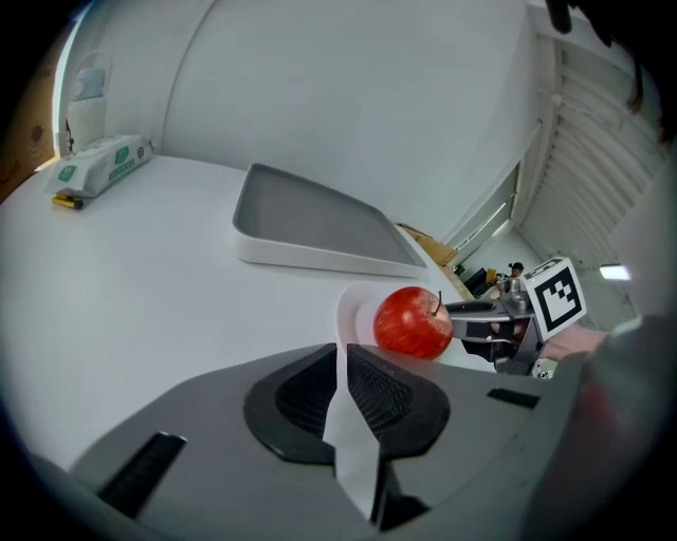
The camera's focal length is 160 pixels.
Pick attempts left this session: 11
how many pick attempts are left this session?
There are 11 pick attempts left.

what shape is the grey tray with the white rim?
It's rectangular.

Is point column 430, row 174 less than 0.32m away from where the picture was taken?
no

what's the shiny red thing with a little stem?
It's an apple.

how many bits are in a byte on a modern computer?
A byte has 8 bits.

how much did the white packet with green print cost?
Can't tell what the packet cost from a photo.

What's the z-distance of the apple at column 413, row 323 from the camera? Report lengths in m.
roughly 0.123m

